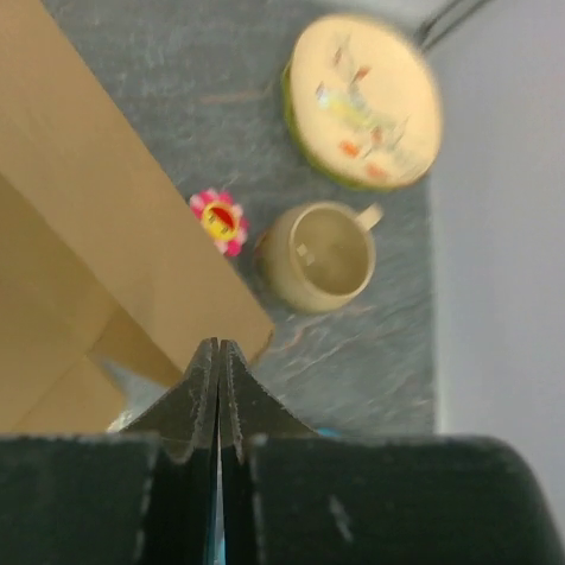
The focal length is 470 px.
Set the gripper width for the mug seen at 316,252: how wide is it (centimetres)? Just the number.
10.1
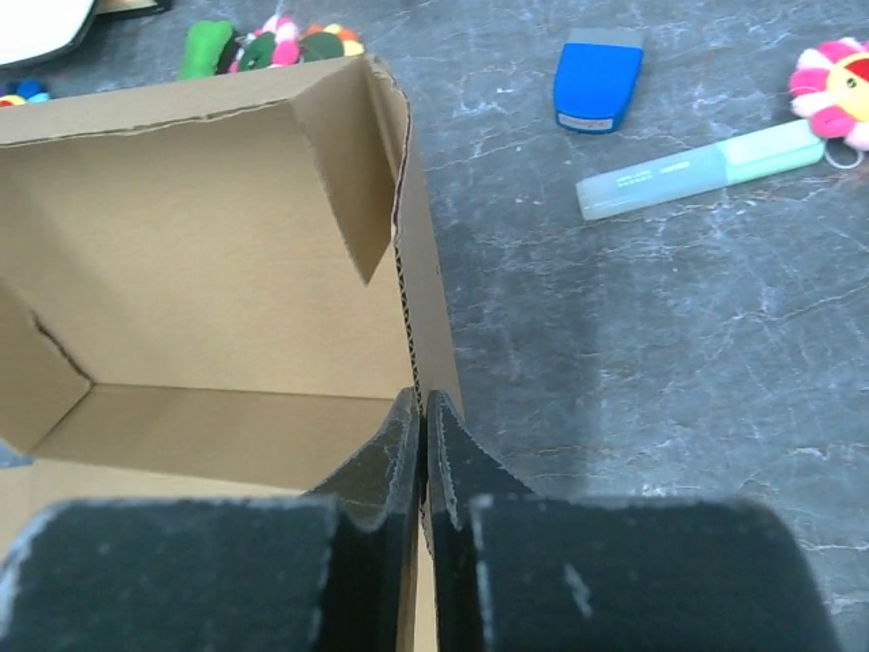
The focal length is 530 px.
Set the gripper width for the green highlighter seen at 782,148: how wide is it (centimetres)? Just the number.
2.2
